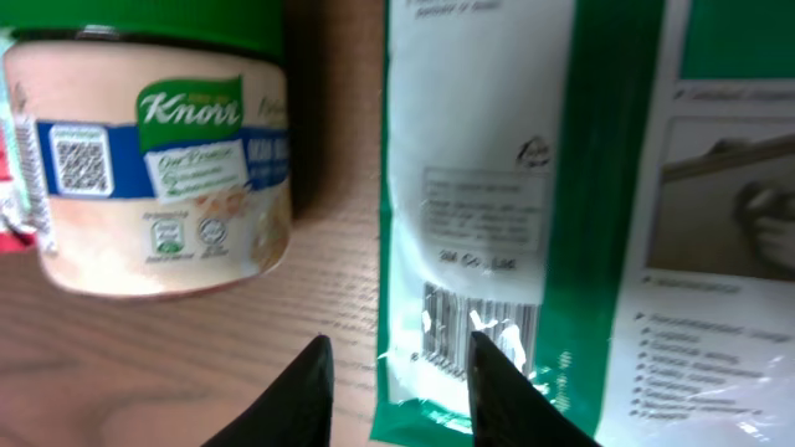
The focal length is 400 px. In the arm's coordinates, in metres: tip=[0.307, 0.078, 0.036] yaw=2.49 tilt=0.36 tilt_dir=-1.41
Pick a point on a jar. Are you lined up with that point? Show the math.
Jar: at (147, 85)
Spot straight below the gripper: (424, 309)
Gap right in the picture ≈ -0.052 m
Gap up in the picture ≈ 0.065 m
Picture right, in the arm's axes = (cos(yaw), sin(yaw)) = (cos(2.49), sin(2.49)) = (-0.795, 0.606)
Picture up, in the arm's axes = (-sin(yaw), cos(yaw)) = (-0.606, -0.795)
Move = gap right × picture right + gap up × picture up = -0.052 × (-0.795, 0.606) + 0.065 × (-0.606, -0.795) = (0.002, -0.083) m
Target = tip + move = (0.307, 0.078) + (0.002, -0.083) = (0.309, -0.005) m
Length of the move = √(0.002² + (-0.083)²) = 0.083 m
Lined up (within 0.02 m)? 0.083 ≥ 0.02, so no
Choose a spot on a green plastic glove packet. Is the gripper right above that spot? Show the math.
Green plastic glove packet: at (589, 194)
Spot straight below the gripper: (424, 309)
Gap right in the picture ≈ 0.045 m
Gap up in the picture ≈ 0.040 m
Picture right, in the arm's axes = (cos(yaw), sin(yaw)) = (cos(2.49), sin(2.49)) = (-0.795, 0.606)
Picture up, in the arm's axes = (-sin(yaw), cos(yaw)) = (-0.606, -0.795)
Move = gap right × picture right + gap up × picture up = 0.045 × (-0.795, 0.606) + 0.040 × (-0.606, -0.795) = (-0.060, -0.005) m
Target = tip + move = (0.307, 0.078) + (-0.060, -0.005) = (0.247, 0.073) m
Length of the move = √((-0.060)² + (-0.005)²) = 0.060 m
Lined up (within 0.02 m)? 0.060 ≥ 0.02, so no
